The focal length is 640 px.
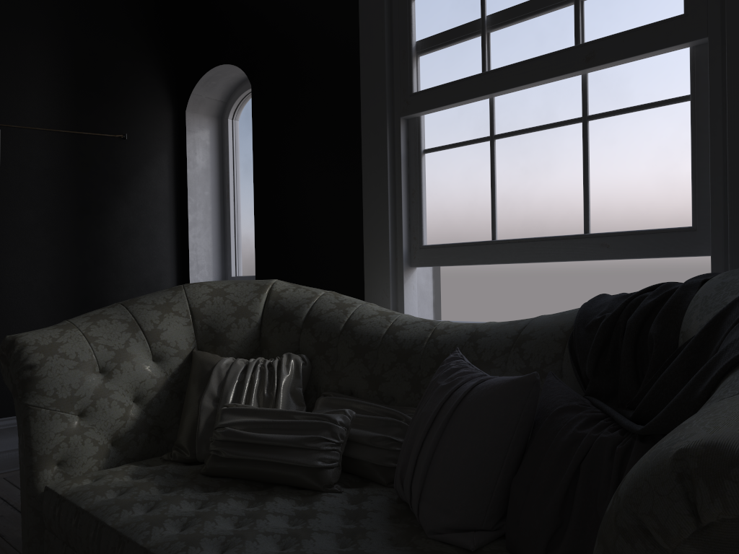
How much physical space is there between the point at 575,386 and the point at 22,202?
3.61 meters

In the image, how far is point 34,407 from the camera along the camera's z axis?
7.59ft

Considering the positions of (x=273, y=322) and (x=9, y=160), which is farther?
(x=9, y=160)

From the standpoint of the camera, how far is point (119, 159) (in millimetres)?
4428

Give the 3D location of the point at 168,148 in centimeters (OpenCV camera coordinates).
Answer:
(-147, -104, 469)

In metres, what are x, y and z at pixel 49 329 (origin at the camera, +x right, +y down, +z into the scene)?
(-1.25, 0.15, 2.50)

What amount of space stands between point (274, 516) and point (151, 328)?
1137mm

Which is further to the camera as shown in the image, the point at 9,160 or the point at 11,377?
the point at 9,160

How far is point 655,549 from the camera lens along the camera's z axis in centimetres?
72

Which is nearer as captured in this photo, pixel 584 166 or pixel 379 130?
pixel 584 166

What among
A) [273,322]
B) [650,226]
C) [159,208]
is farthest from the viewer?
[159,208]

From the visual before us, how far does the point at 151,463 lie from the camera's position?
2.44 m

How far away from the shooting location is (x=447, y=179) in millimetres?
2977

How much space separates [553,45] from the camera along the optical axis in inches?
99.5

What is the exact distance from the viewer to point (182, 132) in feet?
15.5

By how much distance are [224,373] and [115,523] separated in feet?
2.49

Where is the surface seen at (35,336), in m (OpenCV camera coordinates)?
(-1.27, 0.18, 2.44)

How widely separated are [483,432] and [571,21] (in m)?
1.71

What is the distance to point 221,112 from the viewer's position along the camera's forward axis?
4.88 meters

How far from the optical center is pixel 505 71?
265 cm

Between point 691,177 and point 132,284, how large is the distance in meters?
3.60

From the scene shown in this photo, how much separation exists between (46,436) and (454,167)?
2.01m

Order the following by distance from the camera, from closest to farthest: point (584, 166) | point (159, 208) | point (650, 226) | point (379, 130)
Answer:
point (650, 226), point (584, 166), point (379, 130), point (159, 208)
